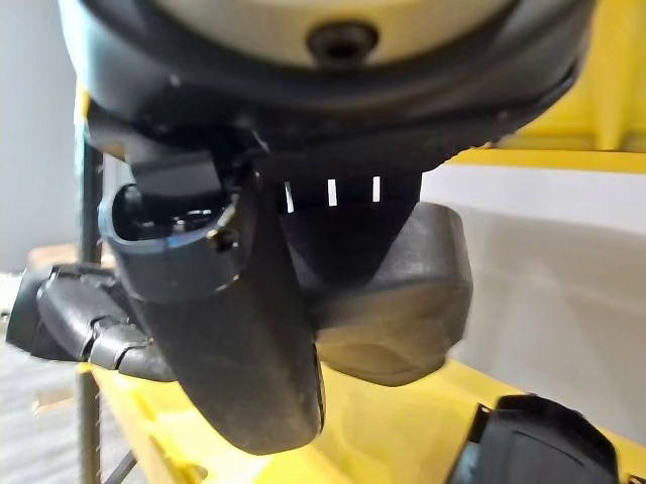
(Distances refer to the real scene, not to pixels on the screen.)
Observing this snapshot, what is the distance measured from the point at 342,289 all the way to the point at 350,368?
0.035 metres

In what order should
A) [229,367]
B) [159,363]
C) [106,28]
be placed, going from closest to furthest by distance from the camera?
[106,28] < [229,367] < [159,363]

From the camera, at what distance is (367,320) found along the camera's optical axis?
8.4 cm

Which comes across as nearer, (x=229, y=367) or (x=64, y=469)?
(x=229, y=367)

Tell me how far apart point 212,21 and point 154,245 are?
37 mm

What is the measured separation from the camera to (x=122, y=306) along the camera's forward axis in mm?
249

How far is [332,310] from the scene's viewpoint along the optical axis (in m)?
0.083

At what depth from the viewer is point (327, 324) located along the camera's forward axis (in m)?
0.083

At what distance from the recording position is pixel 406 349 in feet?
0.318

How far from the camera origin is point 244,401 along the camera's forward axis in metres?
0.074

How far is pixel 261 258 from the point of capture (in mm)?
62

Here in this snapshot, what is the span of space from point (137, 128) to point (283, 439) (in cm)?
8.2

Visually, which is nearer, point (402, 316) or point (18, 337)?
point (402, 316)

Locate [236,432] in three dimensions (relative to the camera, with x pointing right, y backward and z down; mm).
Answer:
(-23, -80, 47)

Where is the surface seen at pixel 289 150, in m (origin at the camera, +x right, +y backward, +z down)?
(-0.007, -0.061, -0.020)

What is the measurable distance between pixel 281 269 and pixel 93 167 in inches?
25.79

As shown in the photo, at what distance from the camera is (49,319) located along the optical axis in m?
0.229

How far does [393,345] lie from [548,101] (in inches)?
2.81

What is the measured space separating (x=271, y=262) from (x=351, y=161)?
1.09 inches

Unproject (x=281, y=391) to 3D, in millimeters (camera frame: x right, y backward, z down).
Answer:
(-10, -73, 34)

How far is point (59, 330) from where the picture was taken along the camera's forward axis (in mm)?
226

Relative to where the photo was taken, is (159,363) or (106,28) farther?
(159,363)

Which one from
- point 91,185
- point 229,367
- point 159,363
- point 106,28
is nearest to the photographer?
point 106,28
